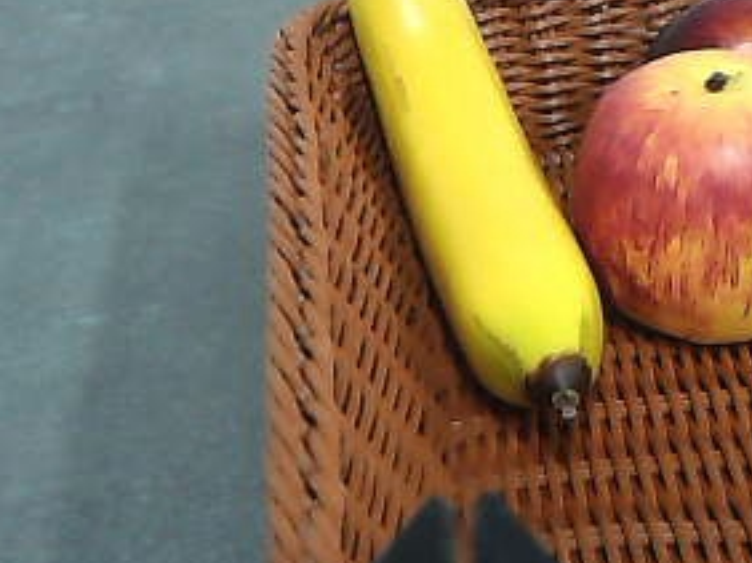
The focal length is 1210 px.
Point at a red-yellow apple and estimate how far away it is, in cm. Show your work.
Location: (708, 188)
Edge pixels: (708, 49), (708, 342)
Span in pixels = 342 - 49 = 293 px
Physical span ≈ 7.6 cm
Depth = focal length * physical span / span in pixels = 1210 * 7.6 / 293 = 31.4 cm
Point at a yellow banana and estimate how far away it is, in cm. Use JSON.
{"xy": [494, 238], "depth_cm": 29.4}
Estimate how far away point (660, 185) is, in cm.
29.2
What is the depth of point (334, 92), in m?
0.359
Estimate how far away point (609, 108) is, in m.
0.313
